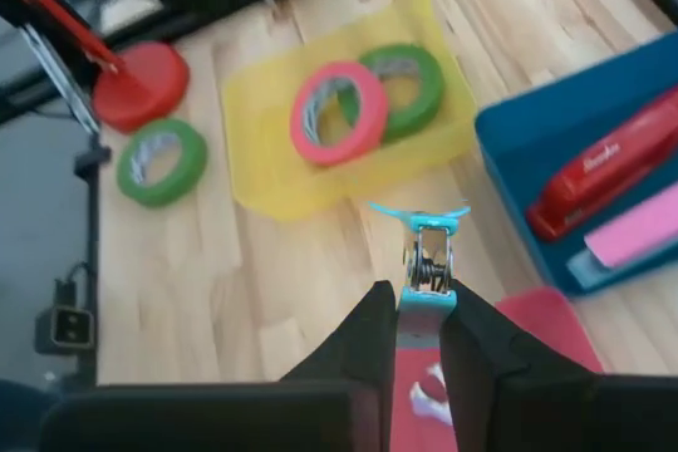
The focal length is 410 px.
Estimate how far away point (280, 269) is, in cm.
44.0
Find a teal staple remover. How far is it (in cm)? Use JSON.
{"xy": [426, 306], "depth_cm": 8.6}
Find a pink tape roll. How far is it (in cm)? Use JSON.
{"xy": [343, 74], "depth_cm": 44.8}
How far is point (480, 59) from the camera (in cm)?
47.6
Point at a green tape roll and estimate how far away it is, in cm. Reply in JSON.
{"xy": [163, 133], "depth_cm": 54.0}
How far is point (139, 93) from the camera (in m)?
0.574
